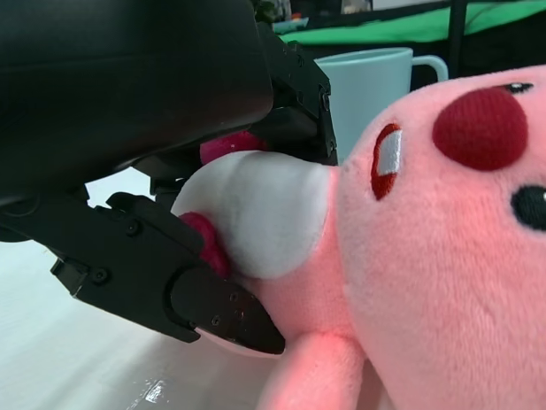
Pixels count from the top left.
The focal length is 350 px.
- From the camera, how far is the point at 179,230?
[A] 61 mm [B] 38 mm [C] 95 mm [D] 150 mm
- C
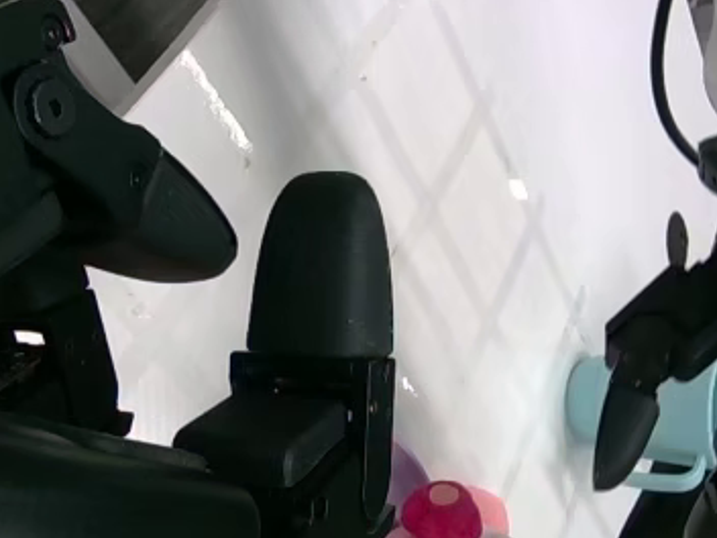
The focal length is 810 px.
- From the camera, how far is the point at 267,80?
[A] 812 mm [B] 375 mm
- B
